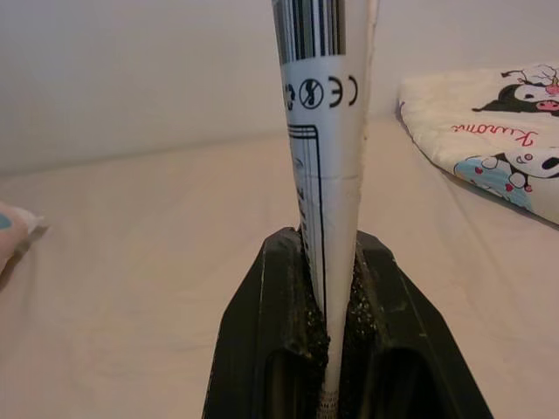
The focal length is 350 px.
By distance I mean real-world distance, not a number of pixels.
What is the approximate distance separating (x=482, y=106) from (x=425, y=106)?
0.118 meters

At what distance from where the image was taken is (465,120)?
74.8 centimetres

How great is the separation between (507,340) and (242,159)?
2.038 ft

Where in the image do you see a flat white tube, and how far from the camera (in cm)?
(322, 131), 6.3 cm

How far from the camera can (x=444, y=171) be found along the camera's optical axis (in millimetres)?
687

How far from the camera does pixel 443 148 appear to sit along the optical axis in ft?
2.284

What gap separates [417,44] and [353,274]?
3.048 feet

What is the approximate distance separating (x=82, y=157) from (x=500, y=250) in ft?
3.248

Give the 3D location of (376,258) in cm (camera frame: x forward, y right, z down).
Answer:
(7.3, 2.0, 1.1)

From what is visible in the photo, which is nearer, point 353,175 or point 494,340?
point 353,175

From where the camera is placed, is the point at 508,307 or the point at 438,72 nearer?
the point at 508,307

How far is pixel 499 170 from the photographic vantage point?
1.848 ft

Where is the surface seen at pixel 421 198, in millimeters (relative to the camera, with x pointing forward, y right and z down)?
(640, 257, -13)

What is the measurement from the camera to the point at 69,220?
2.515ft

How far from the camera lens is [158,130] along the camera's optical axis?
3.054ft

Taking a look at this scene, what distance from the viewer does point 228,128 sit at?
3.074 ft

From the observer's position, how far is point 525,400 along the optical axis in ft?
1.209

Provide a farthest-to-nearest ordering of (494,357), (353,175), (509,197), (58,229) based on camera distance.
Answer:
(58,229)
(509,197)
(494,357)
(353,175)
